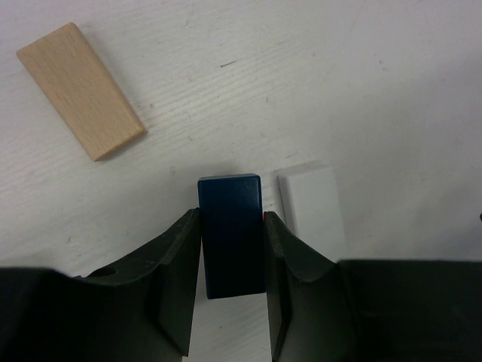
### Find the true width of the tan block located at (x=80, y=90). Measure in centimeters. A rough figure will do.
Best guess: 3 centimeters.

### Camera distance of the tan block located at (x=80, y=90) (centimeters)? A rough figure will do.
Depth: 14 centimeters.

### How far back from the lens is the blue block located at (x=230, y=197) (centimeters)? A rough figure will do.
It's 14 centimeters away.

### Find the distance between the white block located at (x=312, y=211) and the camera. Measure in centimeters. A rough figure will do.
Estimated at 18 centimeters.

